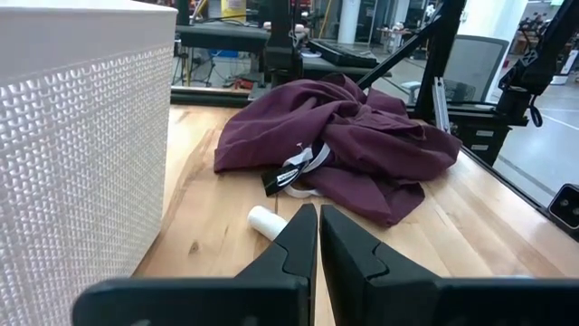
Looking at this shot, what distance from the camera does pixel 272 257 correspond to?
66 millimetres

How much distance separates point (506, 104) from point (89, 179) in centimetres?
107.0

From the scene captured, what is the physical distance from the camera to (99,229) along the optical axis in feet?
0.686

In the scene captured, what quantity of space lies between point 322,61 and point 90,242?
109.8 cm

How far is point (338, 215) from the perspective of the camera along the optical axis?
92 mm

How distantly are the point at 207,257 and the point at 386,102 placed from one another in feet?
1.802

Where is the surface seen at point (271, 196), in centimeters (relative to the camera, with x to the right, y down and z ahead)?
(-2.9, 4.5, 42.6)

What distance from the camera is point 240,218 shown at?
0.376 m

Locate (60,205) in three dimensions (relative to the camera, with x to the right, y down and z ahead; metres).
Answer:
(-0.131, 0.022, 0.164)

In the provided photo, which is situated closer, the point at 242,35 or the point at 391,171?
the point at 391,171

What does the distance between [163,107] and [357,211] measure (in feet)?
0.884

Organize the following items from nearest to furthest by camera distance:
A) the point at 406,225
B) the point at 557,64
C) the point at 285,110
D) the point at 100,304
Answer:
the point at 100,304, the point at 406,225, the point at 285,110, the point at 557,64

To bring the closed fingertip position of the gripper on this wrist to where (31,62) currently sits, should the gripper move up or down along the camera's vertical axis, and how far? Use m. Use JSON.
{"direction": "up", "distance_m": 0.064}

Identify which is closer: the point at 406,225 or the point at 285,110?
the point at 406,225

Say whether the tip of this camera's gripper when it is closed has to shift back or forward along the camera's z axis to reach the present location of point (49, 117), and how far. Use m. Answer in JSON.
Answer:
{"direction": "forward", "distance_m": 0.033}

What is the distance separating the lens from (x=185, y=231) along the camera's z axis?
0.346 meters

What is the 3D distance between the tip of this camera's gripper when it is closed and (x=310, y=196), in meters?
0.327

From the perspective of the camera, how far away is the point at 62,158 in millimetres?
158

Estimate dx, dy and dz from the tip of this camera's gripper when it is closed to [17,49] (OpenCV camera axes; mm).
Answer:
(-121, -66, 8)

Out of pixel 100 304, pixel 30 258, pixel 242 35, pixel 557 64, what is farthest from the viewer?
pixel 242 35

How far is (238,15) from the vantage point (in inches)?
57.65

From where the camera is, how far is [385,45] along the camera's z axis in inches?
175.00

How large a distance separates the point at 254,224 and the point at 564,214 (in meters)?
0.430

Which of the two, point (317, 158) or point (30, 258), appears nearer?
point (30, 258)

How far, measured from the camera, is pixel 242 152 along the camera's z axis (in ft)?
1.498

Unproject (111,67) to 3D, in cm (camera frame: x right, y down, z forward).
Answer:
(-11.1, -6.1, 17.9)

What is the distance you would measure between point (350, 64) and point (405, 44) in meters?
0.352
